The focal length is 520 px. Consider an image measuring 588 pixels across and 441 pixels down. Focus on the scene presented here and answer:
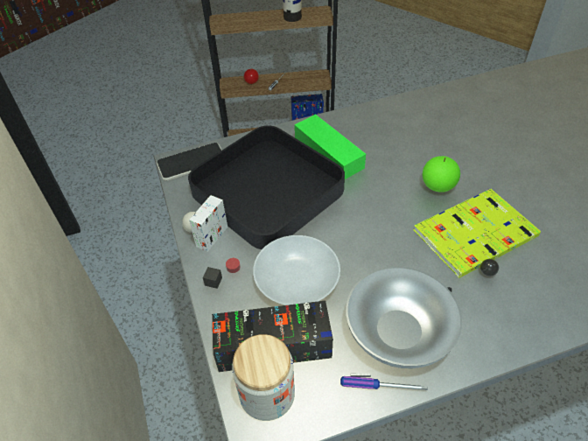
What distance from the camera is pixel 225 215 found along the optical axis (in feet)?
3.43

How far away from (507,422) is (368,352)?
1142 millimetres

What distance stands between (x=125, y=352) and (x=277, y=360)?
3.682ft

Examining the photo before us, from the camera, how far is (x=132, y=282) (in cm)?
211.0

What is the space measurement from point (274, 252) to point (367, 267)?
17.8 centimetres

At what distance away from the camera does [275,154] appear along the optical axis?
121.2cm

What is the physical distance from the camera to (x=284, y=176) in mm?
1163

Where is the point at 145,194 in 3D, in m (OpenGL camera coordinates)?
(-0.695, 0.121, -2.437)

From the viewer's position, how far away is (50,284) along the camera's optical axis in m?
1.07

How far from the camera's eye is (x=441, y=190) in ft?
3.58

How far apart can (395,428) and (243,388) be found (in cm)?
113.0

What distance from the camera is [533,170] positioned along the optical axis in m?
1.16

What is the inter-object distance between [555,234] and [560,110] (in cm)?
41.2

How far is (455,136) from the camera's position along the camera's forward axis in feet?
4.07

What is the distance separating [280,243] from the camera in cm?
100.9

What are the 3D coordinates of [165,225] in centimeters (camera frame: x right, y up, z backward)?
(-56.8, -2.1, -230.7)

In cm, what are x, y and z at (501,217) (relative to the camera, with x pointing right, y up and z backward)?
(41.1, 0.6, -105.2)

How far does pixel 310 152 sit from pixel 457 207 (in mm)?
333
